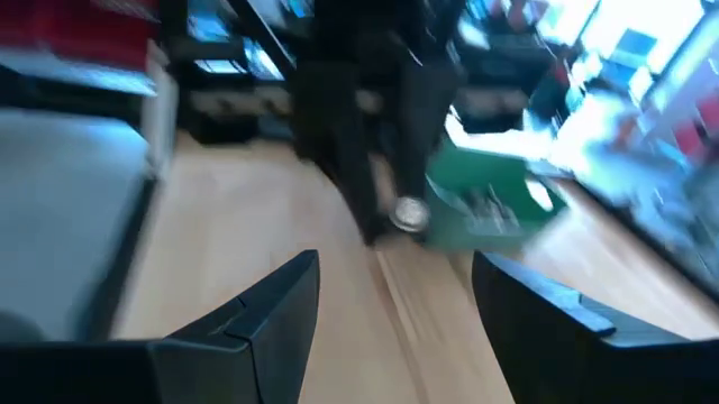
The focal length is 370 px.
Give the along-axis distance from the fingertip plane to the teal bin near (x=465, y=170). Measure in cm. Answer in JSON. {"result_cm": 41.8}
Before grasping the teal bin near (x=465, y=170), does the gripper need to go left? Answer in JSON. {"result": false}
